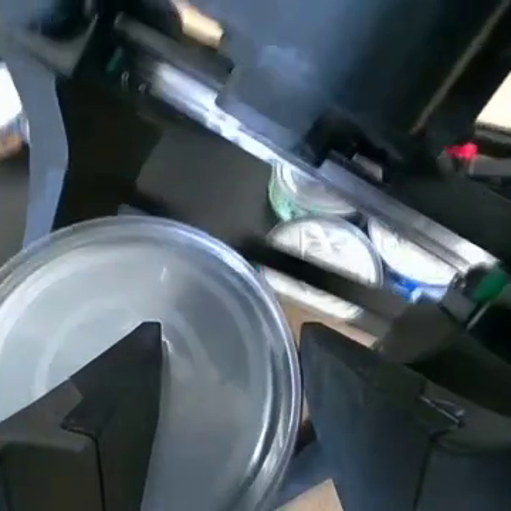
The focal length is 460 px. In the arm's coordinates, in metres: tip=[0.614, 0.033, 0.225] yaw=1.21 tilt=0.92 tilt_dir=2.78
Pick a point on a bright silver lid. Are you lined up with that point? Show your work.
Bright silver lid: pixel (118, 271)
Spot straight below the gripper: (230, 348)
Gap right in the image ≈ -0.029 m
Gap up in the image ≈ 0.020 m
Image right, in the arm's axes = (cos(yaw), sin(yaw)) = (cos(1.21), sin(1.21)) = (0.353, 0.936)
Image up, in the arm's axes = (-sin(yaw), cos(yaw)) = (-0.936, 0.353)
Move = gap right × image right + gap up × image up = -0.029 × (0.353, 0.936) + 0.020 × (-0.936, 0.353) = (-0.029, -0.020) m
Target = tip + move = (0.614, 0.033) + (-0.029, -0.020) = (0.585, 0.013) m
Length of the move = √((-0.029)² + (-0.020)²) = 0.035 m
Lined up (within 0.02 m)? 0.035 ≥ 0.02, so no
